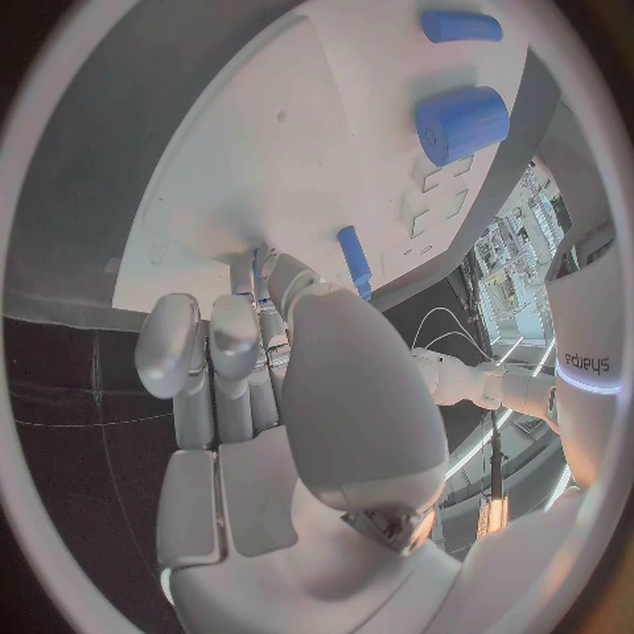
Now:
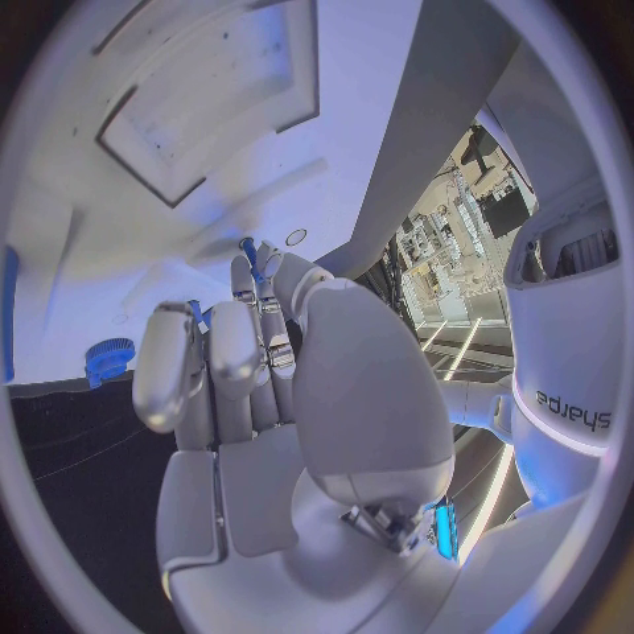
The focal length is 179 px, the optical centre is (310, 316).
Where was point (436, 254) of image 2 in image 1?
[513, 260]
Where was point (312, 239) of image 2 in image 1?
[428, 251]
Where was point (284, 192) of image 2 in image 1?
[429, 230]
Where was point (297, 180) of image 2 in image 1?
[435, 225]
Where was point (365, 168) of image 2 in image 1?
[461, 215]
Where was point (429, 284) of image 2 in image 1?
[506, 294]
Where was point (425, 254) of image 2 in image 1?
[502, 260]
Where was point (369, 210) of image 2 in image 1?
[459, 233]
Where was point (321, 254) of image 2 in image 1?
[428, 260]
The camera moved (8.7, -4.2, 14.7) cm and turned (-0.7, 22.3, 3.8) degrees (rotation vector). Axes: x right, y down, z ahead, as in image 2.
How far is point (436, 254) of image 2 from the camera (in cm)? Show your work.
Match in image 1: (513, 260)
Lens distortion: too large to triangulate
Depth ≈ 267.0 cm
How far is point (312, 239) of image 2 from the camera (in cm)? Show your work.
Match in image 1: (428, 251)
Lens distortion: too large to triangulate
Depth ≈ 19.6 cm
